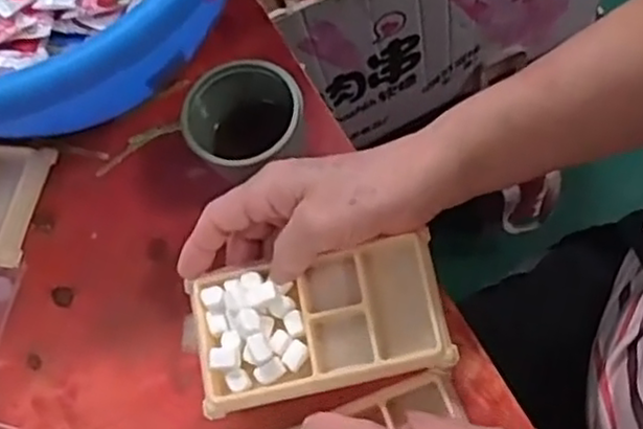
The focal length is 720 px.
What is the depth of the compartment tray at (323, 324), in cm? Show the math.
Opposite edges: (196, 349), (439, 295)
Actual size ≈ 13.5 cm
Apparent size = sqrt((439 - 196)^2 + (349 - 295)^2) = 249 px
Depth = focal length * actual size / apparent size = 720 * 13.5 / 249 = 39.0 cm
